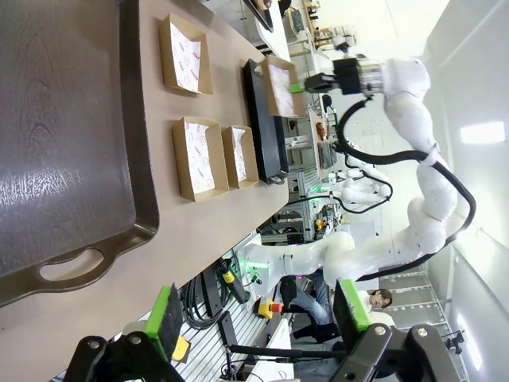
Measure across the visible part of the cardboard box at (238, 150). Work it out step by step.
Physical size ≈ 15.5 cm
Edges: (235, 125), (244, 187)
Size in pixels = √((244 - 235)² + (187 - 125)²) = 63 px
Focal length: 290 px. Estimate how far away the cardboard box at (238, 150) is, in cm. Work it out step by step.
Distance from the camera = focal length · physical size / size in pixels = 290 · 15.5 / 63 = 71.3 cm
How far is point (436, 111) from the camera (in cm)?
346.1
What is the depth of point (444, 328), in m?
3.499
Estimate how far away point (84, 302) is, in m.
0.273
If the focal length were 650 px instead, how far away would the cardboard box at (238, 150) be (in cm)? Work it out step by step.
Distance from the camera = focal length · physical size / size in pixels = 650 · 15.5 / 63 = 159.9 cm
